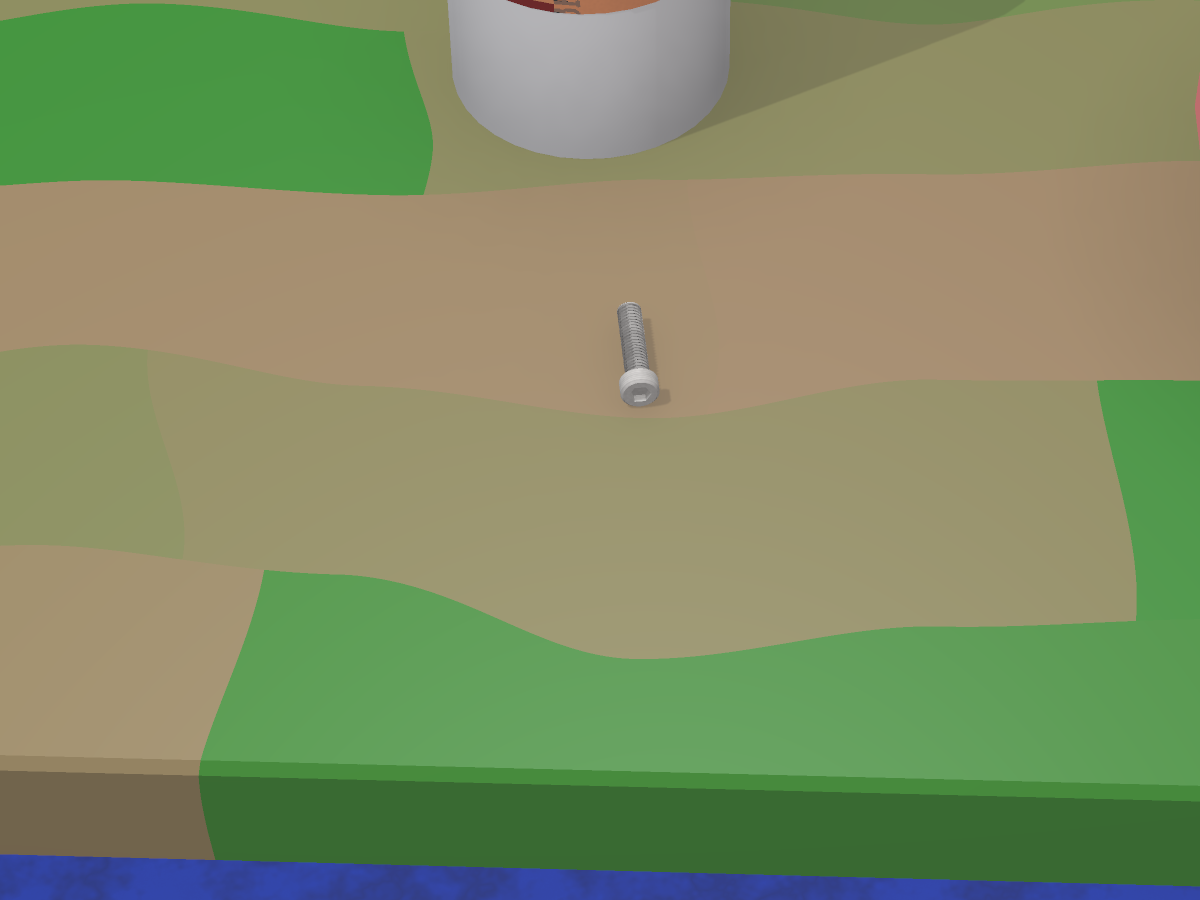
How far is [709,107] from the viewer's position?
756 mm

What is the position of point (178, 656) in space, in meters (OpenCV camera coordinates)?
(-0.078, 0.038, 0.660)

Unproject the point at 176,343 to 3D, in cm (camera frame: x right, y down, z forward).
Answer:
(-8.5, -2.1, 71.4)

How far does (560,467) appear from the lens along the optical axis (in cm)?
69.0

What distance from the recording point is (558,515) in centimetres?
68.1

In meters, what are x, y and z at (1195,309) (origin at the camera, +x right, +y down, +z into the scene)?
(0.120, -0.028, 0.715)

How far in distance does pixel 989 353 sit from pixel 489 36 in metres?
0.123

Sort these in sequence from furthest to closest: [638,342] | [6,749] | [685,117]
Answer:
[685,117]
[638,342]
[6,749]

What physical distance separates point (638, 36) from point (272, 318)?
0.309ft

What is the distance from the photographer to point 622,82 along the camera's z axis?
733 millimetres

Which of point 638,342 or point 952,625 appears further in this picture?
point 638,342

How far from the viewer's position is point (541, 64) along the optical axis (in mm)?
731

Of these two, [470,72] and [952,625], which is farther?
[470,72]

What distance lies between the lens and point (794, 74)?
2.509ft

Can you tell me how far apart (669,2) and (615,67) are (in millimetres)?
18

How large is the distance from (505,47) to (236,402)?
9.5 cm

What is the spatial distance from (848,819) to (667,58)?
176 mm

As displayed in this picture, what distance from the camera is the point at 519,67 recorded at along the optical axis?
2.408 feet

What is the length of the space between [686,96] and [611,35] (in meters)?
0.029

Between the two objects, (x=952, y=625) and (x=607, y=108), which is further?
(x=607, y=108)

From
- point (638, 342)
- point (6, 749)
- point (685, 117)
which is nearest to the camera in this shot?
point (6, 749)

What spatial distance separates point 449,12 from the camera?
0.750m

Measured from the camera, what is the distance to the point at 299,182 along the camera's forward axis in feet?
2.445
